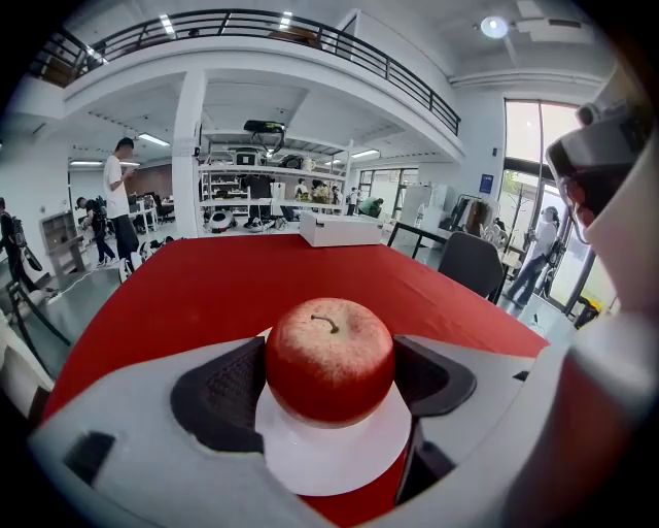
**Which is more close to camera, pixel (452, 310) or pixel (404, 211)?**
pixel (452, 310)

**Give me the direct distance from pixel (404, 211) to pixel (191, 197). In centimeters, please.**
501

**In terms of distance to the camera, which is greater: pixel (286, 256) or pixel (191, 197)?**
pixel (191, 197)

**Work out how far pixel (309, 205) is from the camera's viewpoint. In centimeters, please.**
207

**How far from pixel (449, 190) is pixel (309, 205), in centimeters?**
386

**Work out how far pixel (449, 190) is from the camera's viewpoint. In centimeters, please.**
333

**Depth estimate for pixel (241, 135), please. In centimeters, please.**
140

